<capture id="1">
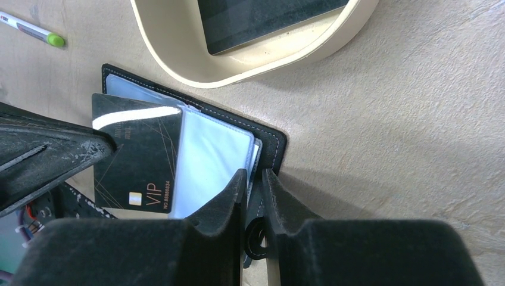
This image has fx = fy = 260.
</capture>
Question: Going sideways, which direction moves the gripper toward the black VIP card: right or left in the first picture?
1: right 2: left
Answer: 2

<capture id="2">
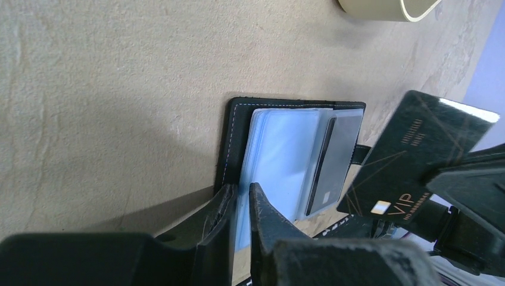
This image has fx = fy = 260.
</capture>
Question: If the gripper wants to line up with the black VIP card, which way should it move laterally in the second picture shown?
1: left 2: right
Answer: 2

